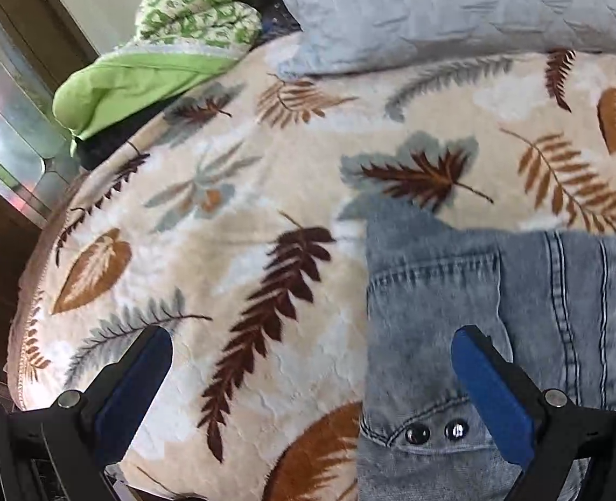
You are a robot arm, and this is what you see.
Tell me how far into the scene the spot at x=433, y=302 sits, measured from the camera. I need it in inches. Format: JSON -> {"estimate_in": 7.4}
Of the two, the spot at x=103, y=405 and the spot at x=391, y=500, which is closest to the camera? Format: JSON -> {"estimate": "spot at x=103, y=405"}
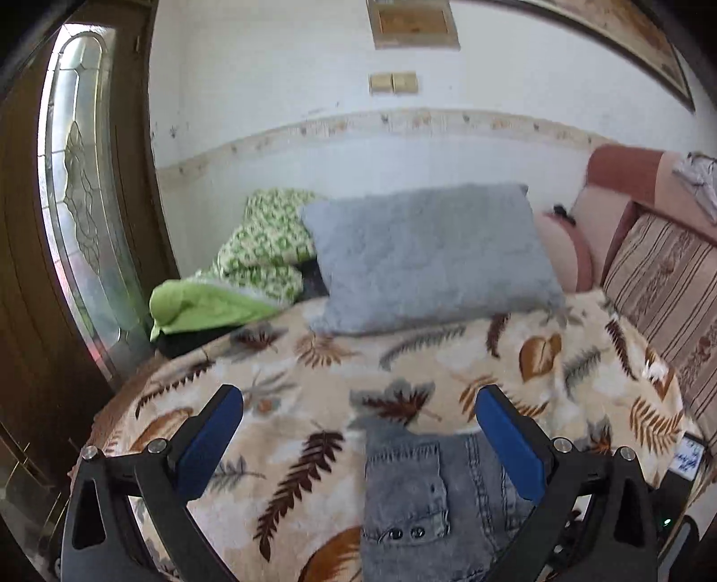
Tell me how far into the scene the spot at x=518, y=460 sits, measured from the camera. I need it in inches. Format: JSON -> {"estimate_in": 2.7}
Of the two, the spot at x=295, y=343 and the spot at x=556, y=449, which is closest to the camera? Format: JSON -> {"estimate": "spot at x=556, y=449"}
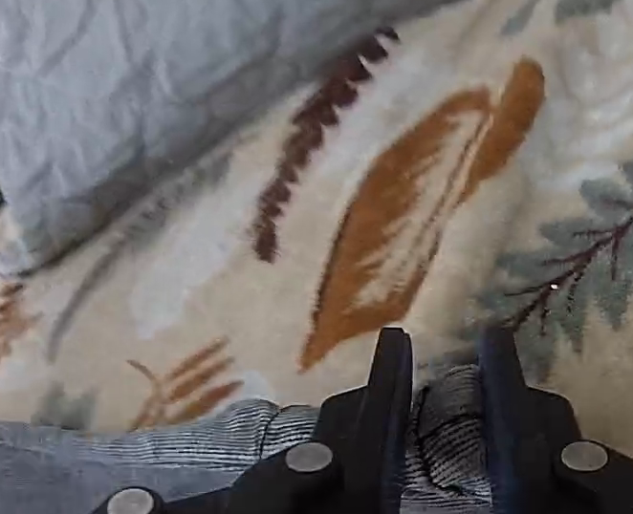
Tell me how far into the scene the spot at x=502, y=300 sits, measured from the camera. I need it in inches. Format: JSON -> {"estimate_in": 8.6}
Of the two, the spot at x=199, y=182 and the spot at x=402, y=288, which is closest to the camera? Format: JSON -> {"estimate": "spot at x=402, y=288"}
